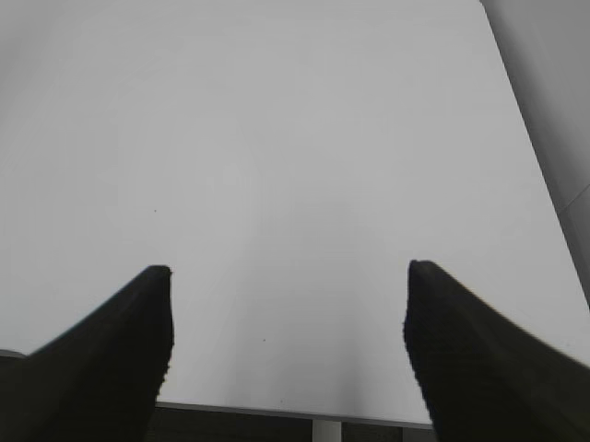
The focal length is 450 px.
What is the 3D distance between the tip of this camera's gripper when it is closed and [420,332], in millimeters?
34

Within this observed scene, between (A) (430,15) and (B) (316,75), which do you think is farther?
(A) (430,15)

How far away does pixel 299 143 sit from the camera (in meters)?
0.453

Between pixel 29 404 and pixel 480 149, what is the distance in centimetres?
47.4

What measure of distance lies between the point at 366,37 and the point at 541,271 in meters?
0.346

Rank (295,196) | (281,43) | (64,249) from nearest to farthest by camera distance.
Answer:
(64,249) → (295,196) → (281,43)

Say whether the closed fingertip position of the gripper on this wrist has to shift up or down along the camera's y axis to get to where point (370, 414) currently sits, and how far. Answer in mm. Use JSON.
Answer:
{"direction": "down", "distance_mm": 118}

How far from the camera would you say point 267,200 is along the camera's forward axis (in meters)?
0.407

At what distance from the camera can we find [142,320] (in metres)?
0.097

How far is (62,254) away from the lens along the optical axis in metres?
0.357

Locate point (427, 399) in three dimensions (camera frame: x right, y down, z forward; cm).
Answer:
(3.1, 4.6, 10.8)

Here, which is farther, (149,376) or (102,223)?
(102,223)

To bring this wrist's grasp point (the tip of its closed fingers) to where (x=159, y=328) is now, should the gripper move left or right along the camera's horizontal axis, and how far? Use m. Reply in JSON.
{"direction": "left", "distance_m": 0.031}

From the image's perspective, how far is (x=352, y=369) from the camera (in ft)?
1.071

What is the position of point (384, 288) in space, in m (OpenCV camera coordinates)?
(0.071, 0.068, 0.366)

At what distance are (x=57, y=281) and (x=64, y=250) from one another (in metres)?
0.027

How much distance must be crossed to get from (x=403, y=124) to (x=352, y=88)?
73mm

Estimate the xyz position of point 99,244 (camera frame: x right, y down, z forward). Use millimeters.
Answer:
(-159, 32, 365)

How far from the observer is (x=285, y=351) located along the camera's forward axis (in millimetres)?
330

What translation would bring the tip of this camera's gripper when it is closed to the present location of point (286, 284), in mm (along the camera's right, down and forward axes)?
(-8, 38, 239)

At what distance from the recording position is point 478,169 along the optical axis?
1.488 ft

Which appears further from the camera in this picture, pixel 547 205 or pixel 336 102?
pixel 336 102

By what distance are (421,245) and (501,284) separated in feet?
0.232

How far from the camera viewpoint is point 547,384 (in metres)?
0.068

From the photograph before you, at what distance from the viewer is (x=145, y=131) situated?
442 mm

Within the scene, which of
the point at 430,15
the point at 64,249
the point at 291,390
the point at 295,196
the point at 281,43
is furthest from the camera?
the point at 430,15

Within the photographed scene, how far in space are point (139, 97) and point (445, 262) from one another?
1.117 ft
